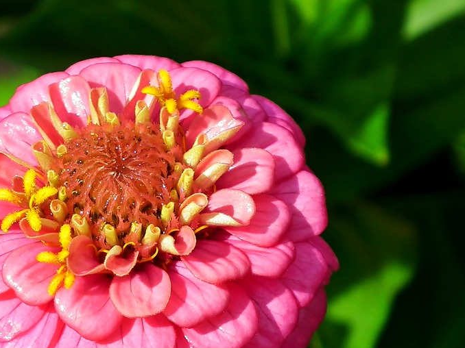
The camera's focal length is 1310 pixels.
Q: Let me know the depth of the flower center disc at pixel <118, 175>. Answer in a sentence.
A: Judging by eye, the flower center disc at pixel <118, 175> is 20.0 centimeters from the camera.
Q: I'm wondering how far the pink zinnia flower at pixel <125, 251> is from the flower center disc at pixel <118, 175>. Reply in plain English.
A: Straight-line distance, the flower center disc at pixel <118, 175> to the pink zinnia flower at pixel <125, 251>: 1.2 centimeters.
Q: Which is the more faraway one, the spot at pixel <437, 31> or the pink zinnia flower at pixel <125, 251>? Answer in a sentence.
A: Of the spot at pixel <437, 31> and the pink zinnia flower at pixel <125, 251>, the camera is farther from the spot at pixel <437, 31>.
Q: Estimate the true distance between the spot at pixel <422, 142> and the spot at pixel <35, 244>. Answer in a sentence.
A: A straight line from the spot at pixel <422, 142> to the spot at pixel <35, 244> would be 12.2 centimeters long.
Q: The spot at pixel <422, 142> is how far from the camera? Answer in a sentence.
A: Seen from the camera, the spot at pixel <422, 142> lies at a depth of 28.4 centimeters.
